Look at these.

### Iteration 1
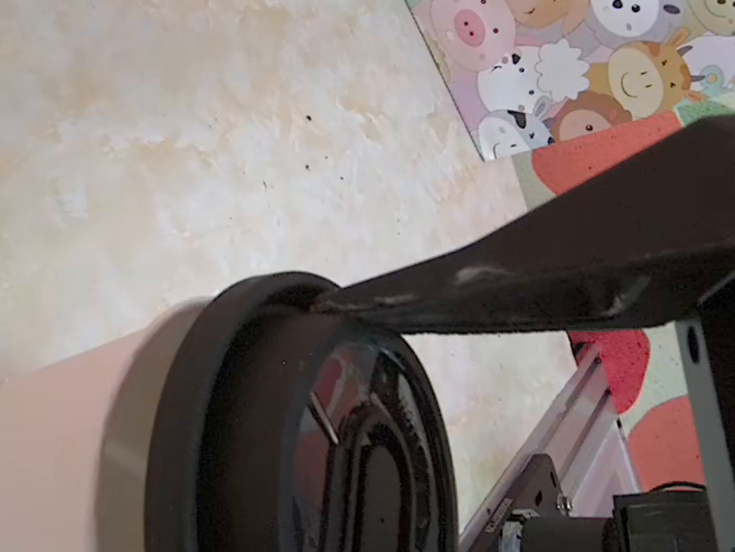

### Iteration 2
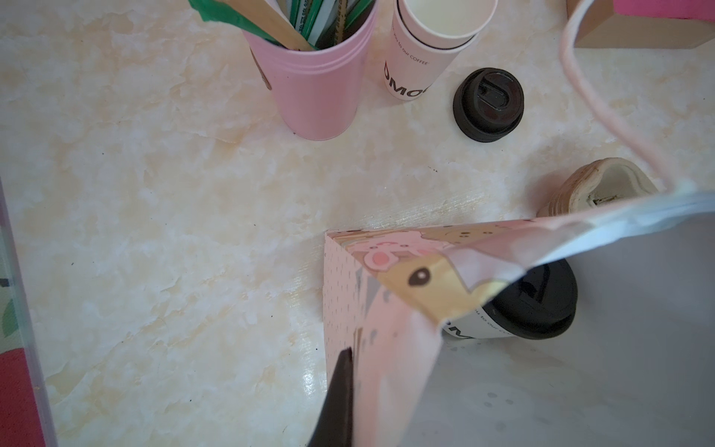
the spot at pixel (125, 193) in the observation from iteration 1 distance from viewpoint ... 30.3 centimetres
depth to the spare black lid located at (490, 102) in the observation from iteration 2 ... 31.8 centimetres
